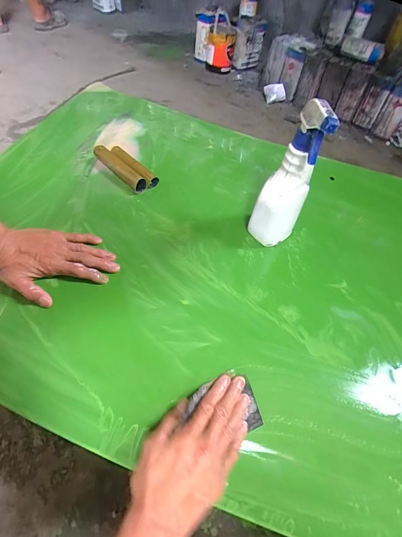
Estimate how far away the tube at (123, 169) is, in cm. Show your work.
Edges: (94, 147), (144, 190)
Real size ≈ 12.9 cm
Size in the image = sqrt((144 - 94)^2 + (190 - 147)^2) = 66 px
Focal length ≈ 310 px
Depth = focal length * real size / size in the image = 310 * 12.9 / 66 = 60.6 cm
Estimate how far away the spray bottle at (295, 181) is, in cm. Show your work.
Edges: (325, 101), (261, 244)
Real size ≈ 23.4 cm
Size in the image = sqrt((325 - 261)^2 + (244 - 101)^2) = 157 px
Depth = focal length * real size / size in the image = 310 * 23.4 / 157 = 46.2 cm
